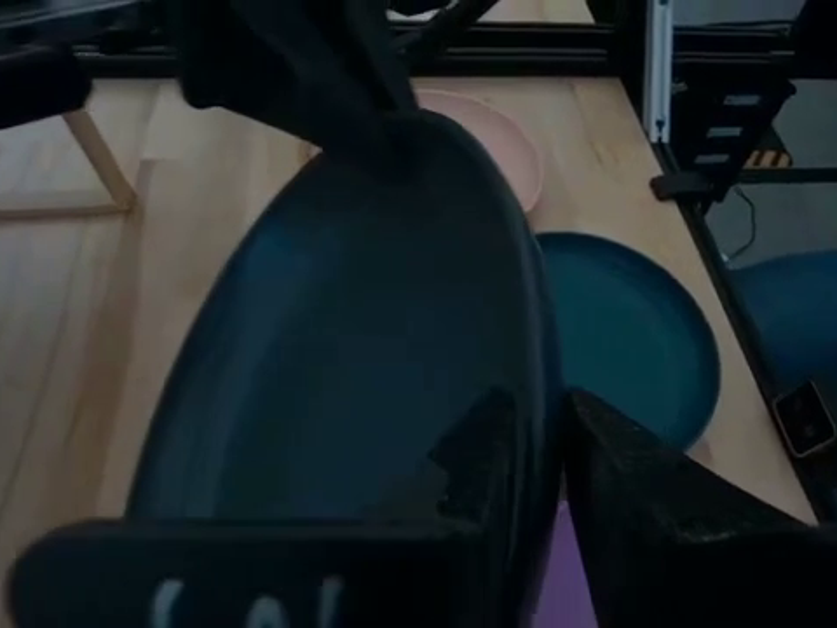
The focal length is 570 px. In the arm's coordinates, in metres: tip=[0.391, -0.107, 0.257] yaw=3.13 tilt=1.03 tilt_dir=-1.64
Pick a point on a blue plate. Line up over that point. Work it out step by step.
Blue plate: pixel (639, 349)
Going straight down, the gripper lands at: (546, 417)
Gap right in the picture ≈ 0.122 m
Gap up in the picture ≈ 0.195 m
Picture right, in the arm's axes = (cos(yaw), sin(yaw)) = (cos(3.13), sin(3.13)) = (-1.000, 0.012)
Picture up, in the arm's axes = (-sin(yaw), cos(yaw)) = (-0.012, -1.000)
Move = gap right × picture right + gap up × picture up = 0.122 × (-1.000, 0.012) + 0.195 × (-0.012, -1.000) = (-0.124, -0.194) m
New position = tip + move = (0.391, -0.107) + (-0.124, -0.194) = (0.267, -0.301) m
Distance to move = √((-0.124)² + (-0.194)²) = 0.230 m
Lined up before moving (within 0.02 m)? 0.230 ≥ 0.02, so no
